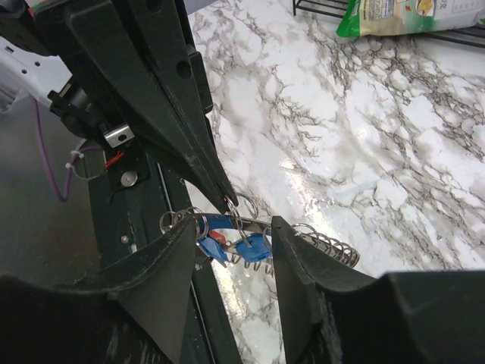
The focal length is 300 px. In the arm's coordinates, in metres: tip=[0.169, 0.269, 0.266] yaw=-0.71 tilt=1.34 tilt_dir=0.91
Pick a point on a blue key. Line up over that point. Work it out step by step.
Blue key: pixel (253, 254)
Going straight down, the gripper lands at: (250, 245)
Error right in the picture ≈ 0.000 m
Error up in the picture ≈ -0.004 m
Picture right, in the arm's axes = (cos(yaw), sin(yaw)) = (cos(-0.71), sin(-0.71)) = (0.758, -0.652)
Picture up, in the arm's axes = (-sin(yaw), cos(yaw)) = (0.652, 0.758)
Move = error right · picture right + error up · picture up = 0.000 · (0.758, -0.652) + (-0.004) · (0.652, 0.758) = (-0.003, -0.003) m
Goal = tip + move = (0.169, 0.269) + (-0.003, -0.003) = (0.166, 0.266) m
Length of the move = √((-0.003)² + (-0.003)²) = 0.004 m
Lined up to begin with (within 0.02 m)? 0.004 < 0.02, so yes
